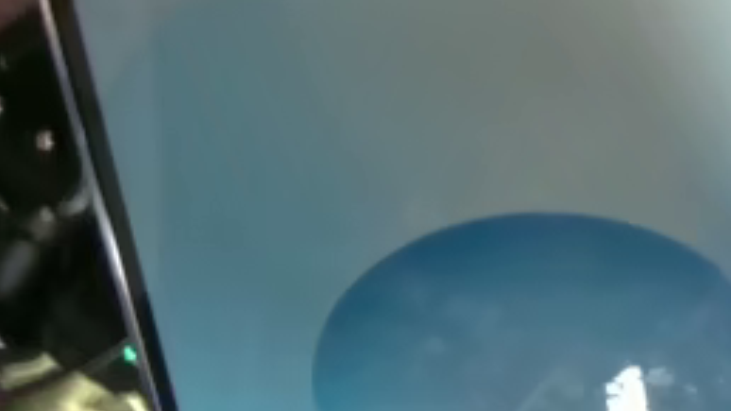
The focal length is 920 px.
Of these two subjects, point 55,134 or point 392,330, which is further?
point 55,134

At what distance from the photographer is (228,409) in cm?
8.5

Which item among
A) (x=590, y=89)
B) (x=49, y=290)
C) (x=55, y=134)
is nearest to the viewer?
(x=590, y=89)

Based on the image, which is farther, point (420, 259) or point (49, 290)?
point (49, 290)

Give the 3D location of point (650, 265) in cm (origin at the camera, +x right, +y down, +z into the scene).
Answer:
(2.2, 0.5, 6.9)

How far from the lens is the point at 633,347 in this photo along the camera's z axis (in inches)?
2.89

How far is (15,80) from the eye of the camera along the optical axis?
0.352 meters

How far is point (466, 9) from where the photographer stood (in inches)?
2.43

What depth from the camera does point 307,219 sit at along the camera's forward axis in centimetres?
7.3

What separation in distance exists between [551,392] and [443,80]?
0.030m

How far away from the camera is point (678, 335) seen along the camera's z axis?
0.072 meters

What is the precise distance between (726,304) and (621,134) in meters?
0.018

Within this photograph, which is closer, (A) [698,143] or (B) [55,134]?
(A) [698,143]

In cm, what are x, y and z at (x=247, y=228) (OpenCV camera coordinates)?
(-0.9, 0.2, 7.4)

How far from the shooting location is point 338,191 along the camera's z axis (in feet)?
0.233

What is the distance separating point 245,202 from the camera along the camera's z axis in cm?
7.3

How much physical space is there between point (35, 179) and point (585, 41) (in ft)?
1.057

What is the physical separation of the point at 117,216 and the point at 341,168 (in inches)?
0.74

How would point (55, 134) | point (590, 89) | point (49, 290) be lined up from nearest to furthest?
point (590, 89)
point (55, 134)
point (49, 290)

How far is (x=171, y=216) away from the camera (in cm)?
7.5

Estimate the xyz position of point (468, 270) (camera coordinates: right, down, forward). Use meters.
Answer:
(0.008, 0.005, 0.073)

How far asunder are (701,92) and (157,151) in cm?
4.0
